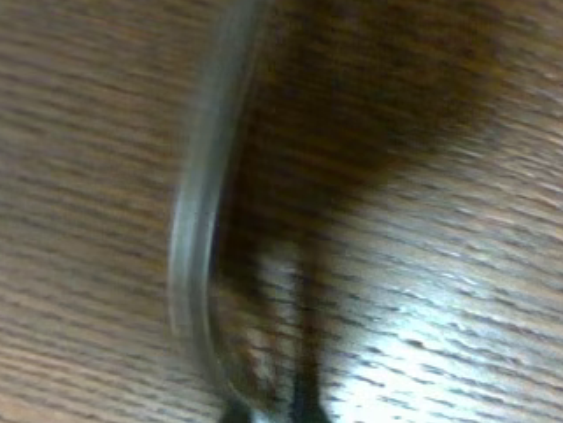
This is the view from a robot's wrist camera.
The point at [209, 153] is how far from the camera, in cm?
about 8.1 centimeters

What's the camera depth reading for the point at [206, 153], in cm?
about 8.1 centimeters

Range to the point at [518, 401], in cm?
about 9.6 centimeters

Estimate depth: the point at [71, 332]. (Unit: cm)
about 9.2 centimeters

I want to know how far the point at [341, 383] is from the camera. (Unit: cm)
about 9.5 centimeters

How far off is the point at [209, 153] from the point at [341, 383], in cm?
about 4.5 centimeters

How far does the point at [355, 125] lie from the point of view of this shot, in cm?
about 7.9 centimeters

